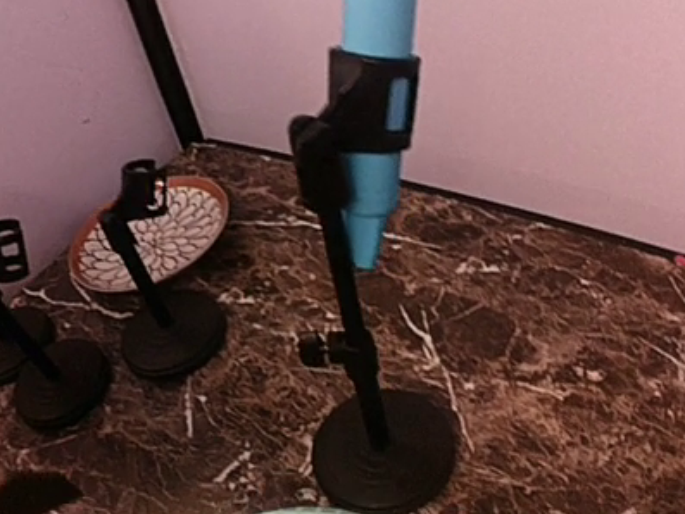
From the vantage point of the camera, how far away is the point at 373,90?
10.03 inches

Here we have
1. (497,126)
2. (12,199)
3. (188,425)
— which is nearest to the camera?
(188,425)

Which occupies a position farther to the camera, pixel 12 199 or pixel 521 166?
pixel 12 199

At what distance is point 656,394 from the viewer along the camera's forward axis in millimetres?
436

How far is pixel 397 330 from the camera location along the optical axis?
542 mm

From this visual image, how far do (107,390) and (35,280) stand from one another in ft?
0.82

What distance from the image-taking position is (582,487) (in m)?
0.39

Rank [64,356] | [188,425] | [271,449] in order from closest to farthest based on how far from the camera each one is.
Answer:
[271,449] < [188,425] < [64,356]

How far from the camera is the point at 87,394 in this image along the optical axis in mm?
525

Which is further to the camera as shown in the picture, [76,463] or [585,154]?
[585,154]

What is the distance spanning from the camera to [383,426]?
413mm

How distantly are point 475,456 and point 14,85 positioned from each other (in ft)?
2.25

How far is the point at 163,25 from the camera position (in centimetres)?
80.3

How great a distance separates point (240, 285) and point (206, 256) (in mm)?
75

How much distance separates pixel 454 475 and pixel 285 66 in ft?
1.75

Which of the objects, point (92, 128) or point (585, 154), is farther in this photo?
point (92, 128)

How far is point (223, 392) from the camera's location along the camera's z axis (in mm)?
521

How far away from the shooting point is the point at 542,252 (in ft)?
1.91

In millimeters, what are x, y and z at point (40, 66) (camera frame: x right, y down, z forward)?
(-398, -254, 686)

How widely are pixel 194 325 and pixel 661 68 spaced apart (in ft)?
1.66

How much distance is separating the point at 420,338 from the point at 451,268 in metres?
0.10

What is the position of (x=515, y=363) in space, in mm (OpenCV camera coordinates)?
(149, 91, 490)

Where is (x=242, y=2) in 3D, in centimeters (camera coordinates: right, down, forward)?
(-12.5, -32.2, 69.5)
